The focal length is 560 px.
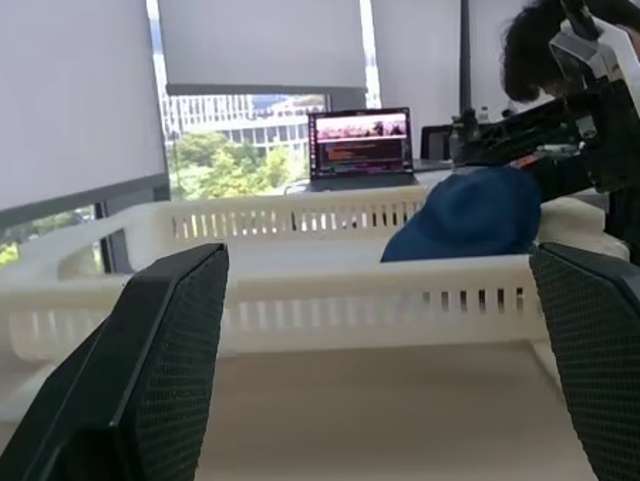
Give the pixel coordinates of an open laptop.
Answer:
[363,145]

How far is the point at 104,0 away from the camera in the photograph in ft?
3.266

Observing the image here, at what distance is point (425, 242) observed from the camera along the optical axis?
353 mm

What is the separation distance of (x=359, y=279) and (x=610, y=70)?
173 millimetres

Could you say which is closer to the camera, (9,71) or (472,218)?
(472,218)

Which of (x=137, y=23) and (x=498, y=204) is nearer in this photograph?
(x=498, y=204)

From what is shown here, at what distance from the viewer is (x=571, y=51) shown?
0.310m

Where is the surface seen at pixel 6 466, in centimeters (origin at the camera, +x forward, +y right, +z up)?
(5.8, -3.2, -2.3)

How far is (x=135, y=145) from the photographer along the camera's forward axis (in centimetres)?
108.0

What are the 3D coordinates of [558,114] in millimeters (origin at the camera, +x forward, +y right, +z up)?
(328, 142, 75)

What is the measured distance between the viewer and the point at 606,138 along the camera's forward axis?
0.304 metres

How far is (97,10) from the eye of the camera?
97.7cm

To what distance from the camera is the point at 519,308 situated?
0.264m

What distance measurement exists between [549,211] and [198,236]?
296 millimetres

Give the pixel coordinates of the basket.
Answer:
[299, 255]

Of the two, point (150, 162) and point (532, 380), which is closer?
point (532, 380)

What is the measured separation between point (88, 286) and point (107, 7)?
901 mm

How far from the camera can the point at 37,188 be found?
2.851 feet

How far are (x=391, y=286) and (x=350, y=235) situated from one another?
0.236m
